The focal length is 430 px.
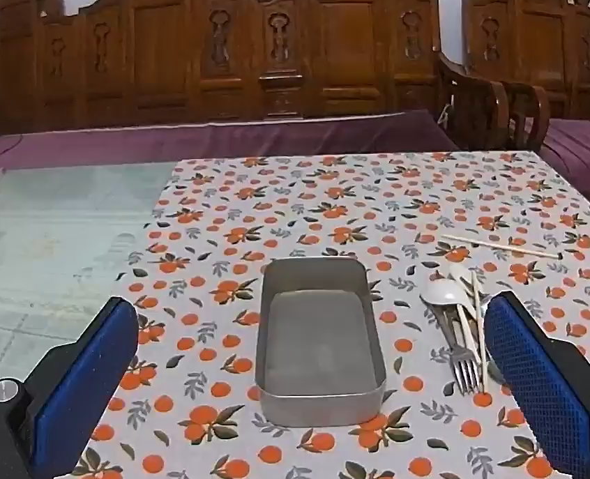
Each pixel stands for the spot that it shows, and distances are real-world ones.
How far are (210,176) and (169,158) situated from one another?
444mm

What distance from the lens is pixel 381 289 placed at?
561 millimetres

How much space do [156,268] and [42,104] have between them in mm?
1360

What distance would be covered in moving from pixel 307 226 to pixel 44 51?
148.2 centimetres

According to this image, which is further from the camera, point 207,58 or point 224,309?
point 207,58

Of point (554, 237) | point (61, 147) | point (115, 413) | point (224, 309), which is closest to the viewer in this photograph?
point (115, 413)

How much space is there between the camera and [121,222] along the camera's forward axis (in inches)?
28.43

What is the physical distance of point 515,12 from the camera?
132.5 cm

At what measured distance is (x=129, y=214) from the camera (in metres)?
0.74

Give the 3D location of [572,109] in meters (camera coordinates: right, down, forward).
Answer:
(1.143, -0.495, 1.431)

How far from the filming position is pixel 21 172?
0.92m

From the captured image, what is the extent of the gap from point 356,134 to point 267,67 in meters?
0.43

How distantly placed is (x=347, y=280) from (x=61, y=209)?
590 mm

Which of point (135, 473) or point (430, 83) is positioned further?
point (430, 83)

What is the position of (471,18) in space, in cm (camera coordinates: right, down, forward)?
(66.8, -81.7, 136.1)

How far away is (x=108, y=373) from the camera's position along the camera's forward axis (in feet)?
0.33

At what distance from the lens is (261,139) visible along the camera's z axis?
4.355 feet

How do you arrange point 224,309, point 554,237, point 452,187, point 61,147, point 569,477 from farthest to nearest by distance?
point 61,147, point 452,187, point 554,237, point 224,309, point 569,477

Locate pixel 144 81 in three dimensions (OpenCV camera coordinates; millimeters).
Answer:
(-578, -581, 1469)

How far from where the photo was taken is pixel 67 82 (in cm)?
147.3

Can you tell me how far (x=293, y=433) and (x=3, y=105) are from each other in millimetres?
1850

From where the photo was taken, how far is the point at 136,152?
1275 millimetres
